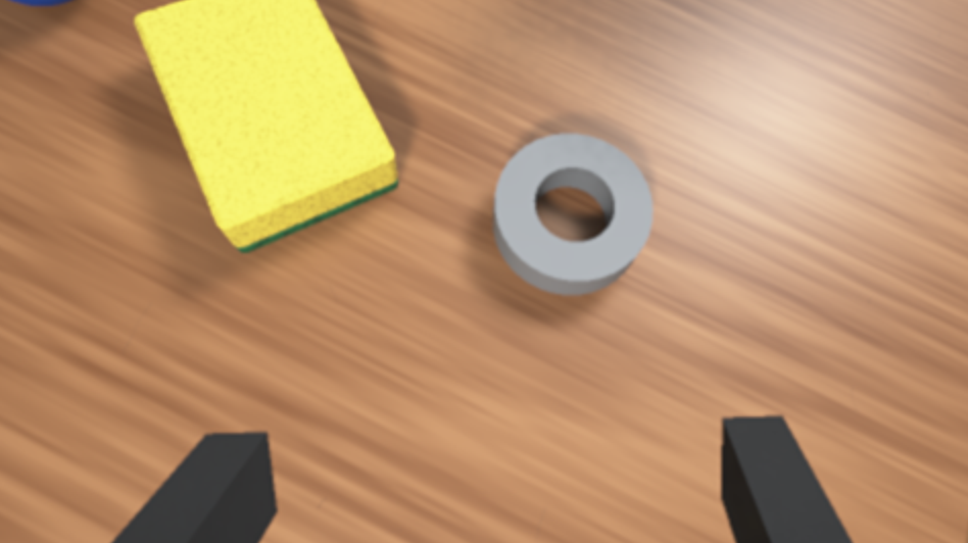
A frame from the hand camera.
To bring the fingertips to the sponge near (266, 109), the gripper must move 10.2cm to the left, 3.0cm up and 17.7cm forward.
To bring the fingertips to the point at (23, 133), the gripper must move 20.2cm to the left, 1.9cm up and 18.9cm forward.
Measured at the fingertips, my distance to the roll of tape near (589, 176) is 19.6cm.
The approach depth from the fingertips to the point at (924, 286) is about 19.9cm.
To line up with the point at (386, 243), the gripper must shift left.
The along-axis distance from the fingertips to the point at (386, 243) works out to 18.1cm.
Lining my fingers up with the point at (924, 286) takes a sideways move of 16.5cm to the right.
